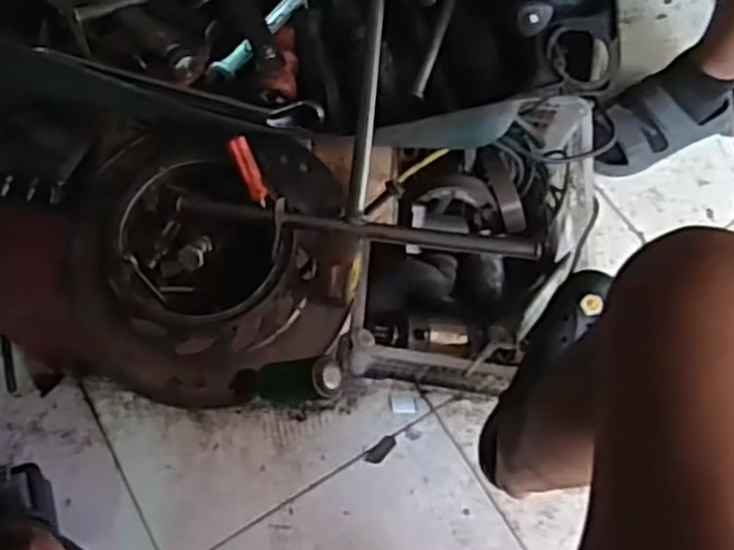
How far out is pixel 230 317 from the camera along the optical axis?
1.353ft

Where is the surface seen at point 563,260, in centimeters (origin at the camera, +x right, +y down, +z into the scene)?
(24.5, -2.5, 101.5)

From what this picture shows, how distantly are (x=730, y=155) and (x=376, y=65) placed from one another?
99.6 centimetres

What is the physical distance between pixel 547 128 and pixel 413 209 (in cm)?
28.9

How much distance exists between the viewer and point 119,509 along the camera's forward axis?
0.99 metres

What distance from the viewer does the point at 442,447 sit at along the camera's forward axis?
3.494ft

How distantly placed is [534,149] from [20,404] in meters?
0.82

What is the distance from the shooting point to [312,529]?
1006mm

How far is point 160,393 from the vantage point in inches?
16.63

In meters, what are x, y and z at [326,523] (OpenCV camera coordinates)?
(-0.063, 0.318, 1.011)

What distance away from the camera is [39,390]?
3.370 feet

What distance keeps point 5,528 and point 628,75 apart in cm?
119.9

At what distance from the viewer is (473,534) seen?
1.03 meters

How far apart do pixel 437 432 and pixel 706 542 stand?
0.63m

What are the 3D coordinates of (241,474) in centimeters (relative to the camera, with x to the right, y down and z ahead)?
(-17.8, 26.3, 101.7)

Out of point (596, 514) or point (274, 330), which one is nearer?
point (274, 330)

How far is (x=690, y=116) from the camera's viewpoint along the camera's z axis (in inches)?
46.61

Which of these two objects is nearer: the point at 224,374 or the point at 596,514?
the point at 224,374

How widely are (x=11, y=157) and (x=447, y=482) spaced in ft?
2.54

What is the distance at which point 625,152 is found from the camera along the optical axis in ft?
3.91
